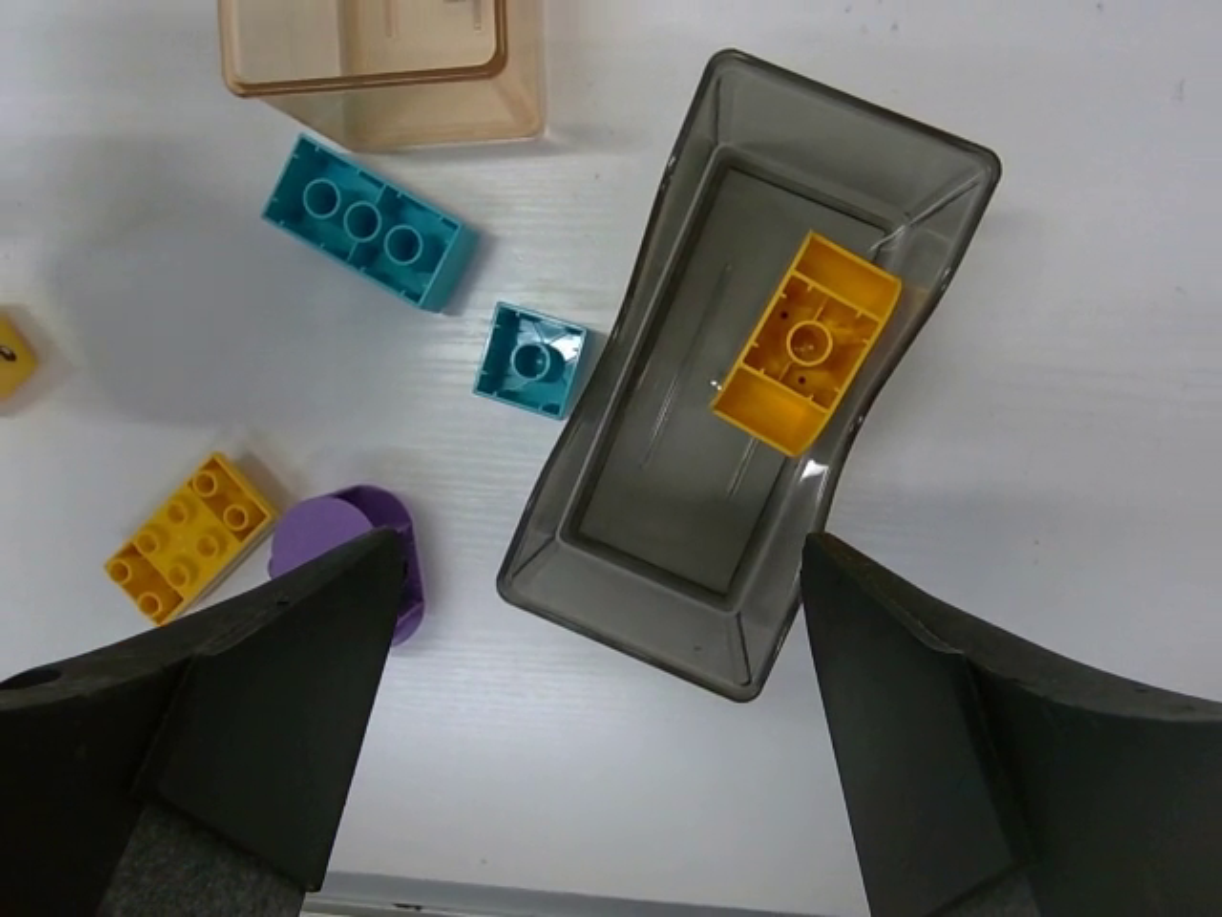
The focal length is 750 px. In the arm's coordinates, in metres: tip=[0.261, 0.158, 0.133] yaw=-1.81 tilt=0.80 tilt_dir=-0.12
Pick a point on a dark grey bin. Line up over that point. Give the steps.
Dark grey bin: pixel (755, 679)
Spot straight below the gripper: (656, 482)
Offset right in the picture ≈ 0.033 m
Offset up in the picture ≈ -0.047 m
Picture right, in the arm's axes = (cos(yaw), sin(yaw)) = (cos(-1.81), sin(-1.81)) = (-0.237, -0.972)
Picture up, in the arm's axes = (-sin(yaw), cos(yaw)) = (0.972, -0.237)
Move = offset right × picture right + offset up × picture up = 0.033 × (-0.237, -0.972) + (-0.047) × (0.972, -0.237) = (-0.054, -0.021) m
Goal = tip + move = (0.261, 0.158) + (-0.054, -0.021) = (0.207, 0.137) m
Length of the move = √((-0.054)² + (-0.021)²) = 0.058 m
Lined up before the move (within 0.02 m)? 0.058 ≥ 0.02, so no
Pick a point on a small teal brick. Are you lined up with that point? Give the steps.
Small teal brick: pixel (531, 360)
Spot straight below the gripper: (656, 482)
Offset right in the picture ≈ -0.040 m
Offset up in the picture ≈ 0.042 m
Picture right, in the arm's axes = (cos(yaw), sin(yaw)) = (cos(-1.81), sin(-1.81)) = (-0.237, -0.972)
Picture up, in the arm's axes = (-sin(yaw), cos(yaw)) = (0.972, -0.237)
Move = offset right × picture right + offset up × picture up = -0.040 × (-0.237, -0.972) + 0.042 × (0.972, -0.237) = (0.050, 0.029) m
Goal = tip + move = (0.261, 0.158) + (0.050, 0.029) = (0.311, 0.187) m
Length of the move = √(0.050² + 0.029²) = 0.058 m
Lined up (within 0.02 m)? 0.058 ≥ 0.02, so no
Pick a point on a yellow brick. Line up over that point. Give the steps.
Yellow brick: pixel (186, 537)
Spot straight below the gripper: (656, 482)
Offset right in the picture ≈ -0.167 m
Offset up in the picture ≈ -0.020 m
Picture right, in the arm's axes = (cos(yaw), sin(yaw)) = (cos(-1.81), sin(-1.81)) = (-0.237, -0.972)
Picture up, in the arm's axes = (-sin(yaw), cos(yaw)) = (0.972, -0.237)
Move = offset right × picture right + offset up × picture up = -0.167 × (-0.237, -0.972) + (-0.020) × (0.972, -0.237) = (0.020, 0.167) m
Goal = tip + move = (0.261, 0.158) + (0.020, 0.167) = (0.281, 0.325) m
Length of the move = √(0.020² + 0.167²) = 0.168 m
Lined up before the move (within 0.02 m)? 0.168 ≥ 0.02, so no
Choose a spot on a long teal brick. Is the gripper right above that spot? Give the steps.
Long teal brick: pixel (369, 222)
Spot straight below the gripper: (656, 482)
Offset right in the picture ≈ -0.096 m
Offset up in the picture ≈ 0.089 m
Picture right, in the arm's axes = (cos(yaw), sin(yaw)) = (cos(-1.81), sin(-1.81)) = (-0.237, -0.972)
Picture up, in the arm's axes = (-sin(yaw), cos(yaw)) = (0.972, -0.237)
Move = offset right × picture right + offset up × picture up = -0.096 × (-0.237, -0.972) + 0.089 × (0.972, -0.237) = (0.109, 0.072) m
Goal = tip + move = (0.261, 0.158) + (0.109, 0.072) = (0.370, 0.230) m
Length of the move = √(0.109² + 0.072²) = 0.131 m
Lined up (within 0.02 m)? 0.131 ≥ 0.02, so no
